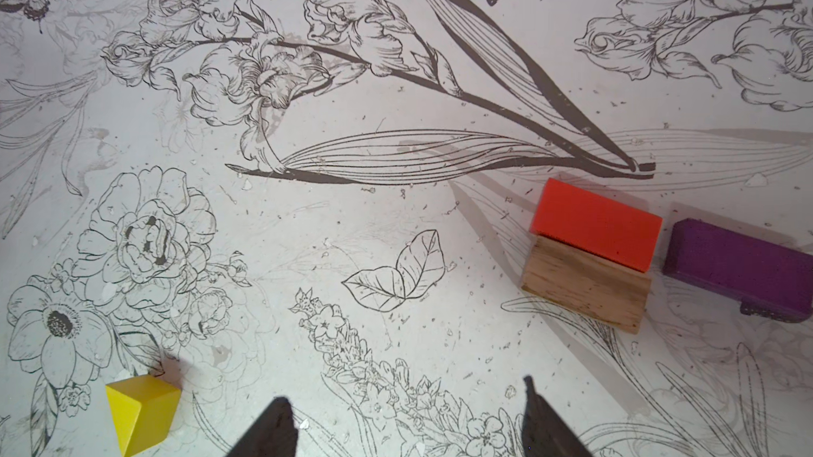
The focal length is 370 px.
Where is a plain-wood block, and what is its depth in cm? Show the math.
Pixel: (586, 283)
Edge pixels: (576, 311), (598, 256)
Size in pixels = sqrt((598 - 576)^2 + (311 - 256)^2) = 59 px
Real size ≈ 3.0 cm
Distance from the camera = focal length * real size / size in pixels = 370 * 3.0 / 59 = 18.8 cm
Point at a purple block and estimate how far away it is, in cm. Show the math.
Pixel: (745, 267)
Edge pixels: (733, 298), (752, 237)
Size in pixels = sqrt((752 - 733)^2 + (298 - 237)^2) = 64 px
Real size ≈ 3.1 cm
Distance from the camera = focal length * real size / size in pixels = 370 * 3.1 / 64 = 17.9 cm
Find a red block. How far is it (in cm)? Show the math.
Pixel: (579, 218)
Edge pixels: (587, 252), (607, 197)
Size in pixels = sqrt((607 - 587)^2 + (252 - 197)^2) = 59 px
Real size ≈ 3.0 cm
Distance from the camera = focal length * real size / size in pixels = 370 * 3.0 / 59 = 18.8 cm
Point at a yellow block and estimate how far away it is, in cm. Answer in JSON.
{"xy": [142, 398], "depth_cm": 21.1}
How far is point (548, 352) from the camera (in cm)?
20.3
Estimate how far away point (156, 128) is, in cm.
27.8
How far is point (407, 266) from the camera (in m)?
0.226
